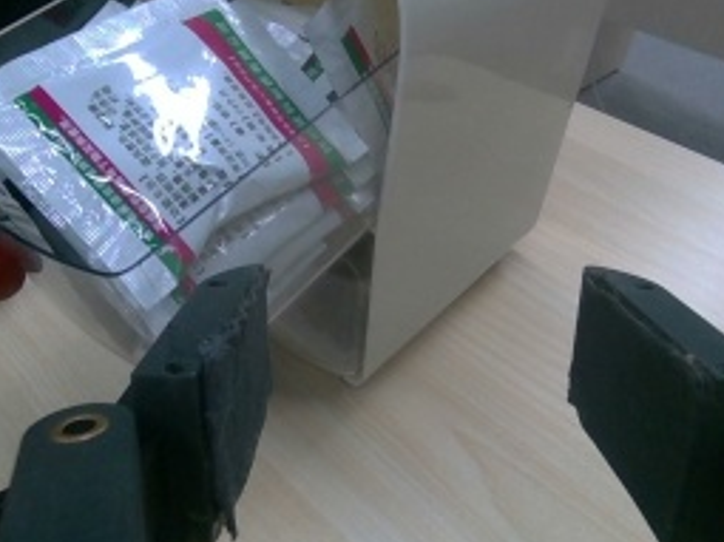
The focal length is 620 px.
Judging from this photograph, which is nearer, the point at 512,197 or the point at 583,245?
the point at 512,197

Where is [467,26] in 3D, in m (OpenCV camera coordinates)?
(0.031, -0.073, 0.183)

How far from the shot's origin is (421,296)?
269 millimetres

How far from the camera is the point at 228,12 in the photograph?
18.0 cm

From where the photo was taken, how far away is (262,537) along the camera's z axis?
234 mm

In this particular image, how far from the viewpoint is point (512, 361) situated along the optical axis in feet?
0.999

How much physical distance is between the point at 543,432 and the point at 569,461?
0.016 m

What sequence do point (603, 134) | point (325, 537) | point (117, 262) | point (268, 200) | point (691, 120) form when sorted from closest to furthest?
point (117, 262) < point (268, 200) < point (325, 537) < point (603, 134) < point (691, 120)

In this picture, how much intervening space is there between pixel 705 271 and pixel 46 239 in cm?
35.8

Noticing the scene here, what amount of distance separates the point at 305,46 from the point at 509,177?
0.428 feet

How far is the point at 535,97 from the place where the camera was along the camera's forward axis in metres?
0.253

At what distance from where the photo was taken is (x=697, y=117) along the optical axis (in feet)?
5.910

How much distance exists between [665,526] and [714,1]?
1585 mm

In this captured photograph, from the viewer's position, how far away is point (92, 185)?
0.478 ft

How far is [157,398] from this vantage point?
0.068 meters

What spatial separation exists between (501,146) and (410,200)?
0.202 ft

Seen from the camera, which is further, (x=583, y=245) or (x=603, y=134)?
(x=603, y=134)

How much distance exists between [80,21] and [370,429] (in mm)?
196

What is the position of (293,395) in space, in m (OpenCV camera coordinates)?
(-0.031, 0.057, 0.282)

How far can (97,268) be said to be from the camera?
139 millimetres

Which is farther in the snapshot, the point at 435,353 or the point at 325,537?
the point at 435,353

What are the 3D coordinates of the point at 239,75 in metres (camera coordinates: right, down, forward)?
(-0.034, -0.054, 0.170)

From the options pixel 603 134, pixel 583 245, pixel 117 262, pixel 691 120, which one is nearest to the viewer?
pixel 117 262
